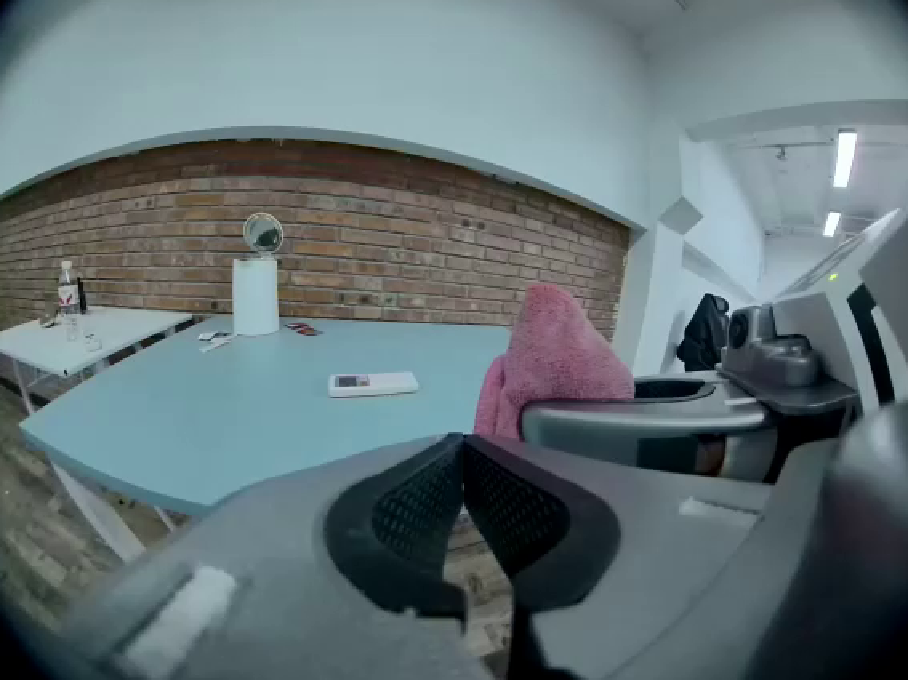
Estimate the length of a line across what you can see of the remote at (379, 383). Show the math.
Real size ~ 15.4 cm
Edge pixels: (328, 386), (416, 382)
Size in the image = sqrt((416 - 328)**2 + (386 - 382)**2) = 88 px
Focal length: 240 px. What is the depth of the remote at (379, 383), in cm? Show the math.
Depth = focal length * real size / size in the image = 240 * 15.4 / 88 = 42.0 cm
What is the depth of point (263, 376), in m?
0.38
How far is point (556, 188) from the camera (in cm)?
94.1
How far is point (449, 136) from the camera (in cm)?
73.8
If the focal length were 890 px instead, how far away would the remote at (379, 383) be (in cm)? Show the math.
Depth = focal length * real size / size in the image = 890 * 15.4 / 88 = 155.8 cm
